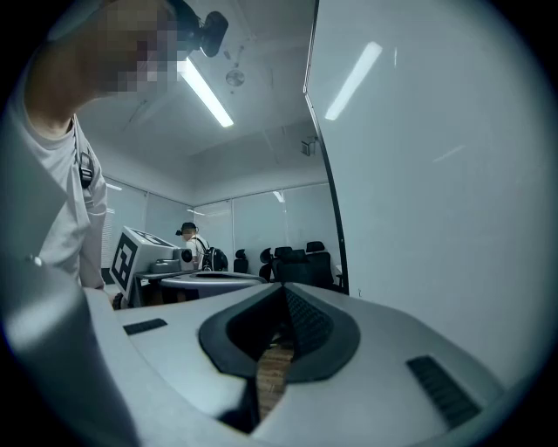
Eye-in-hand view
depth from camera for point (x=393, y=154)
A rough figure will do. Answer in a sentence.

The camera's distance to point (x=393, y=154) comes out to 10 centimeters.

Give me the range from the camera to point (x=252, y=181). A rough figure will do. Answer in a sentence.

The z-distance from the camera to point (x=252, y=181) is 269 centimeters.

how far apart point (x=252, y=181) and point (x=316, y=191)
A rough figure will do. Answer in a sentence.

Measured point to point, point (x=252, y=181) and point (x=316, y=191) are 135 centimeters apart.

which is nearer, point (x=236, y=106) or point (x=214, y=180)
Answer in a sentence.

Out of point (x=236, y=106) and point (x=214, y=180), closest to the camera is point (x=236, y=106).

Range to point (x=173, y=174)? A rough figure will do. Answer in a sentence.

Looking through the camera, point (x=173, y=174) is about 236 centimeters away.

